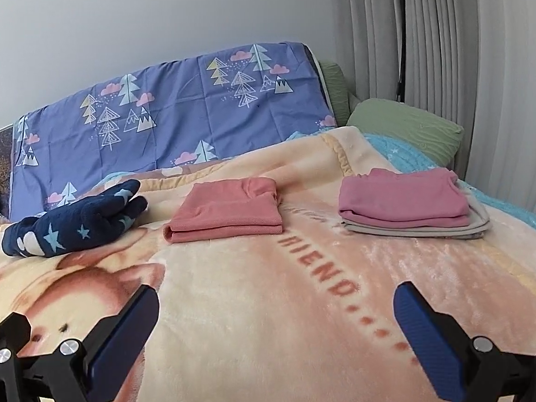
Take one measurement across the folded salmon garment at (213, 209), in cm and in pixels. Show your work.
Real size: about 19.5 cm
Endpoints: (174, 213), (278, 204)
Size in pixels = sqrt((278 - 174)^2 + (213 - 204)^2) = 104 px
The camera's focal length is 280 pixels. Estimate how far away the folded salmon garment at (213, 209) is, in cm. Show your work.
Depth = focal length * real size / size in pixels = 280 * 19.5 / 104 = 52.5 cm
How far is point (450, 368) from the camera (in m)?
0.060
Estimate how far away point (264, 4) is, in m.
1.224
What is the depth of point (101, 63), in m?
1.050
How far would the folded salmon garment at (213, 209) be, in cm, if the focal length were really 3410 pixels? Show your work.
Depth = focal length * real size / size in pixels = 3410 * 19.5 / 104 = 639.4 cm
